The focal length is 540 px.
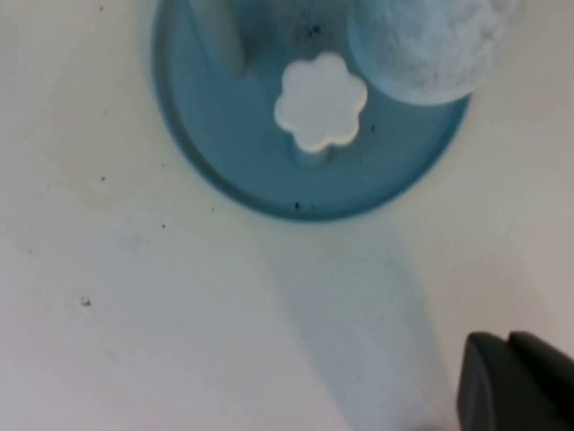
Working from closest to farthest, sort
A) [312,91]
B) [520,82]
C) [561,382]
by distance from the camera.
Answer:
[561,382]
[312,91]
[520,82]

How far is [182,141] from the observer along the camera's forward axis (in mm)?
340

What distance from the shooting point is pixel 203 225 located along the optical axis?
34.5 cm

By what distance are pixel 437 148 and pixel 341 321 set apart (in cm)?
12.3

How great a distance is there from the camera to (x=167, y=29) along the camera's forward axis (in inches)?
13.46

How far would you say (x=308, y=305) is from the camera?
1.131 ft

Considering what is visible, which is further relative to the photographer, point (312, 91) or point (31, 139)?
point (31, 139)

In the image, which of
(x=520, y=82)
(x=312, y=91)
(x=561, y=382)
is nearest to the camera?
(x=561, y=382)

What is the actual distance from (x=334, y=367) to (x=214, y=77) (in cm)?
19.8

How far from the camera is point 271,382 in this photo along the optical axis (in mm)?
346

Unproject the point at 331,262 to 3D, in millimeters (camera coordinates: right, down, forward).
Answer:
(29, 22, 344)

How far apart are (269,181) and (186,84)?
7.9cm

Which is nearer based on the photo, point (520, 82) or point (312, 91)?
point (312, 91)

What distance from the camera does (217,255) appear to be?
34.5 cm

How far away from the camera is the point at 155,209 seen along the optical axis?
345mm

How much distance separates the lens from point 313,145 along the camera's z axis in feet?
0.67

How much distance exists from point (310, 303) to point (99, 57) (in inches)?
8.01

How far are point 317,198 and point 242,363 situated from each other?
0.376 ft

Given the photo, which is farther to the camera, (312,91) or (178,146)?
(178,146)

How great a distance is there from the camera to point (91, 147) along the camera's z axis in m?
0.34

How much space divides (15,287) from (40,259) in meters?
0.02

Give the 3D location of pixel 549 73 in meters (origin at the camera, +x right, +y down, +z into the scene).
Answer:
(0.163, -0.095, 0.338)

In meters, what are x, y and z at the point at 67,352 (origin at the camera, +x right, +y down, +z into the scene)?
(-0.137, 0.079, 0.346)
